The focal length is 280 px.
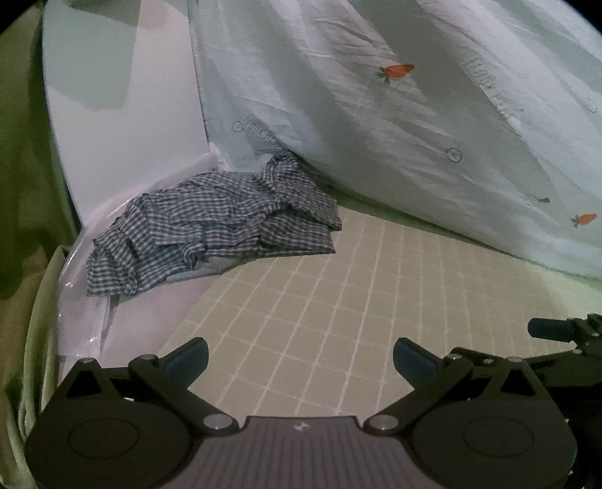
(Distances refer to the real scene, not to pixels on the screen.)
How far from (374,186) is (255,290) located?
31.2cm

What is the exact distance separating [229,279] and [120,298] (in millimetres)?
173

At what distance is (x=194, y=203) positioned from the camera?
1.395ft

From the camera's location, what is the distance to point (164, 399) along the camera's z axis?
2.67 inches

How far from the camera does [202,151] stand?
23.85 inches

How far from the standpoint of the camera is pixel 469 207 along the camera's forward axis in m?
0.471

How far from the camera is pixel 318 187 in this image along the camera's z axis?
0.589m

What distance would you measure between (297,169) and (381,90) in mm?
240

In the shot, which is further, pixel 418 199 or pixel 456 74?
pixel 418 199

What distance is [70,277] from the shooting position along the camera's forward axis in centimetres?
32.5

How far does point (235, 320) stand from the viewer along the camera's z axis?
0.347 m

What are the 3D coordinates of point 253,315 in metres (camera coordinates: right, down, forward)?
(-0.068, 0.048, 0.355)

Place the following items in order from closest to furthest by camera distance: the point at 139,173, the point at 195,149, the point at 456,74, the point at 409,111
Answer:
the point at 456,74 → the point at 409,111 → the point at 139,173 → the point at 195,149

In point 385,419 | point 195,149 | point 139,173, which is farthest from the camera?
point 195,149

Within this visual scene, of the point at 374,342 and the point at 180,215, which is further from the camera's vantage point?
the point at 180,215

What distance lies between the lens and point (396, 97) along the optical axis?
38.2 cm

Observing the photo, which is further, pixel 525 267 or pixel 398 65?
pixel 525 267

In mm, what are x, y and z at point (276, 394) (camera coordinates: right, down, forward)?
(-31, 119, 272)

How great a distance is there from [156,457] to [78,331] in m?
0.372

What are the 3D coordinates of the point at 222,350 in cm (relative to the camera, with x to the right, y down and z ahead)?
(-9.8, 8.4, 31.1)

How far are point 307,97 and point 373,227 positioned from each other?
0.279m

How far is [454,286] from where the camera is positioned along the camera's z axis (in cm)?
41.1

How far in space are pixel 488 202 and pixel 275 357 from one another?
18.23 inches
